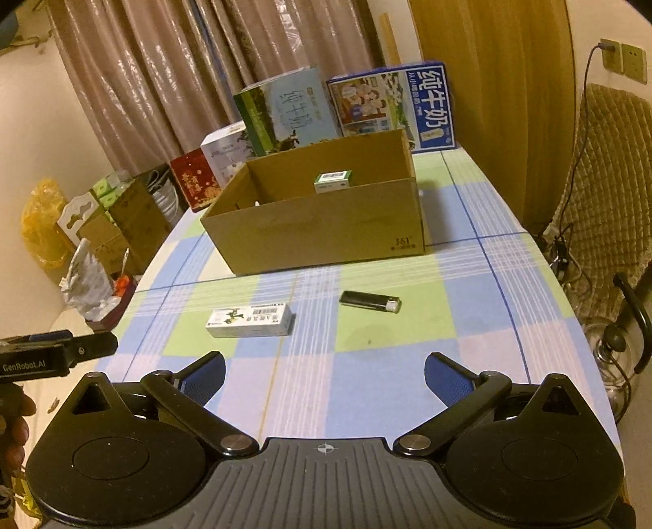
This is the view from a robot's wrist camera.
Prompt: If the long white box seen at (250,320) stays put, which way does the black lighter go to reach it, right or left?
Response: Left.

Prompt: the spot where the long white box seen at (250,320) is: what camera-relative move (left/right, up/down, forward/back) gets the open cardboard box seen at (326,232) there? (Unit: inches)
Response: Left 4.1 inches, down 4.9 inches, back 1.2 inches.

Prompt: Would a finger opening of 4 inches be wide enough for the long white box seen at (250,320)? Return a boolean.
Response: True

